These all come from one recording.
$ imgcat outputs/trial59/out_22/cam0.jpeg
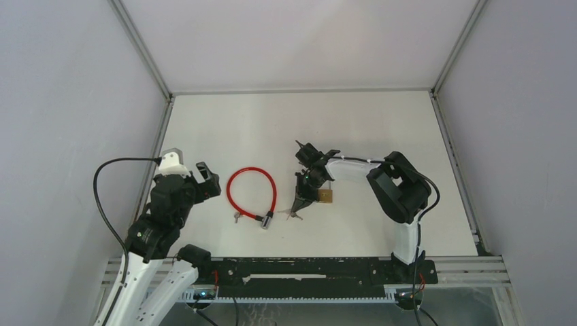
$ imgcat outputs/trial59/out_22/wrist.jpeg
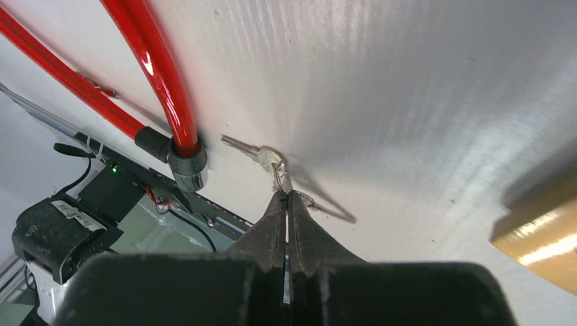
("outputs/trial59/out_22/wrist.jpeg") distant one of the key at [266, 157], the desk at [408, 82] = the key
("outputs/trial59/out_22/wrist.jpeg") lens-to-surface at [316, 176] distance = 0.148 m
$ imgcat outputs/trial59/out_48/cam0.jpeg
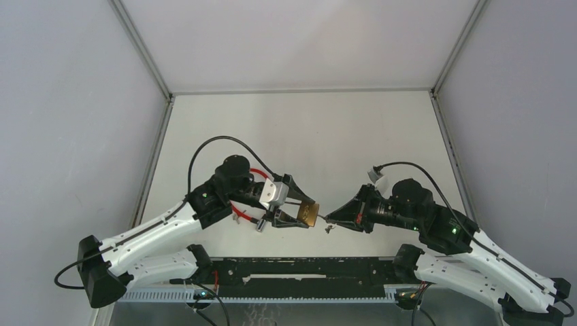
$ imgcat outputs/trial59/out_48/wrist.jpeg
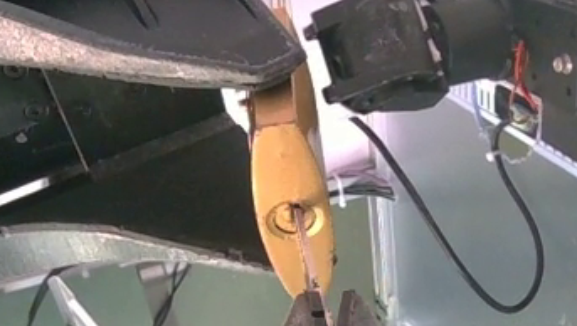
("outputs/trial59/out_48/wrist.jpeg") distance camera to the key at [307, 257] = 0.167 m
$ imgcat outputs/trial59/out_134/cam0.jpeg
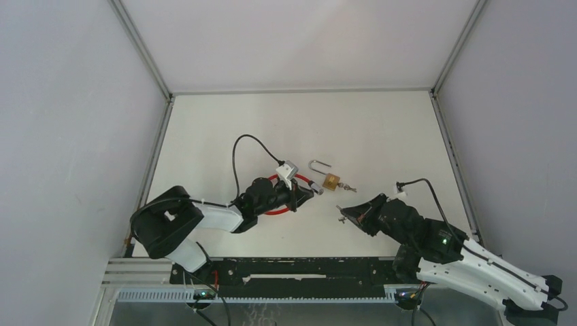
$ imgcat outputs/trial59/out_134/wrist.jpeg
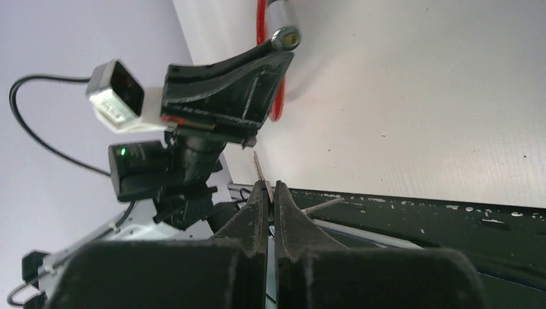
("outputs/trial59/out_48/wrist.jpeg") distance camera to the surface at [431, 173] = 0.752 m
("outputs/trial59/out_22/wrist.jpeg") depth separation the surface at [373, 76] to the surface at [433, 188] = 0.025 m
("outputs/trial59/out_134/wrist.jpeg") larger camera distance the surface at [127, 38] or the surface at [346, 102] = the surface at [127, 38]
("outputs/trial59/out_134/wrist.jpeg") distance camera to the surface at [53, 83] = 0.699 m
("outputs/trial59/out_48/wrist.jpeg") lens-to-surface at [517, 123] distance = 0.559 m
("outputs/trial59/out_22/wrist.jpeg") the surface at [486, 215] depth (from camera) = 0.104 m
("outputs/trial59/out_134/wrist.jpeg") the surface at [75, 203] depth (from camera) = 0.706 m
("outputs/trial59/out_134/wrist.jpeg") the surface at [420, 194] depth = 0.279 m
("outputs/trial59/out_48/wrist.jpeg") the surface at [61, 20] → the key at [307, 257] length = 0.080 m
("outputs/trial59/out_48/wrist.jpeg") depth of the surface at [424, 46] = 0.496 m
